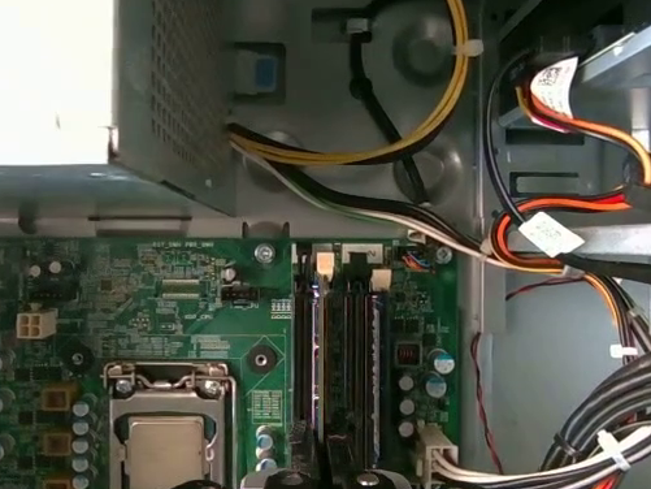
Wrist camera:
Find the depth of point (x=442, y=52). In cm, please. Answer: That's 22 centimeters.
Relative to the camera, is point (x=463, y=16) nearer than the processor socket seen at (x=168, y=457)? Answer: yes
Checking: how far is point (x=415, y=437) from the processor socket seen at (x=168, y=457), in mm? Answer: The distance is about 98 millimeters.
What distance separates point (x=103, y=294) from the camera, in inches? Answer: 8 inches, roughly.
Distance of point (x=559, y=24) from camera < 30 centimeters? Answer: yes
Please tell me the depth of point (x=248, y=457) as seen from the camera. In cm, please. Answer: Approximately 21 centimeters.
